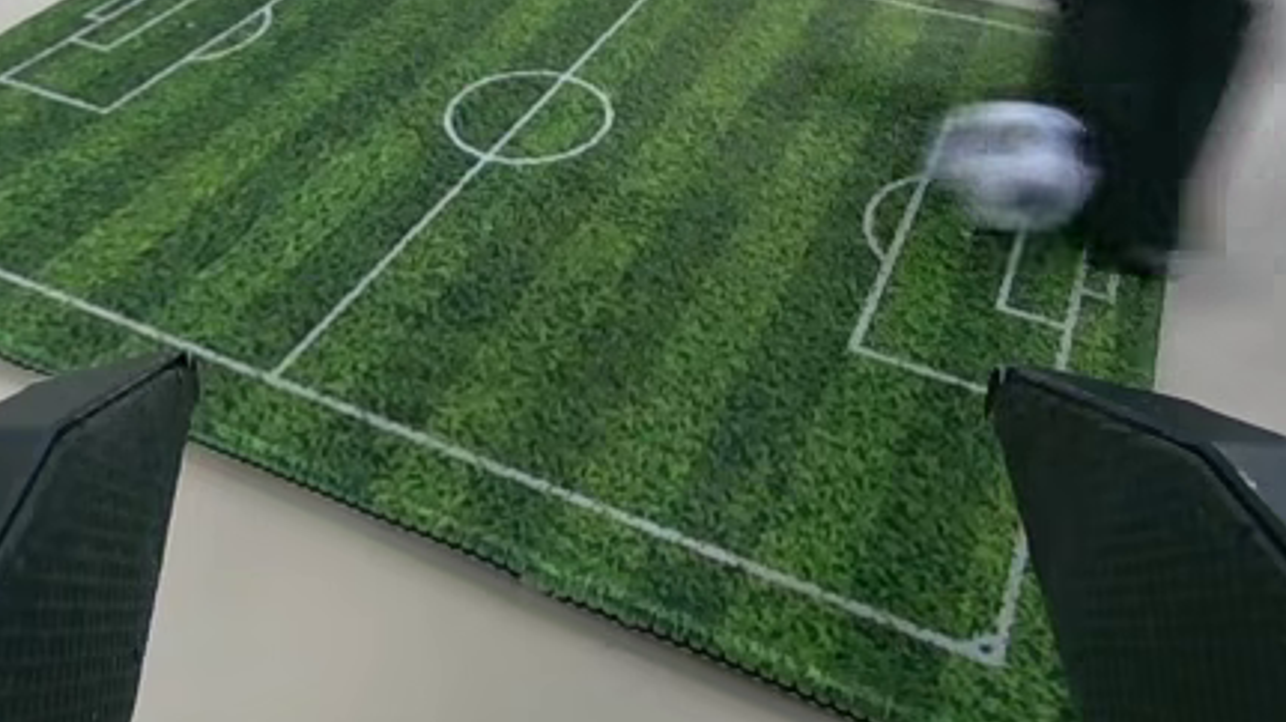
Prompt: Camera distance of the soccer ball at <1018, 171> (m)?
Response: Close to 0.207 metres.

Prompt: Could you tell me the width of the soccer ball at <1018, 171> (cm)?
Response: About 2.9 centimetres across.

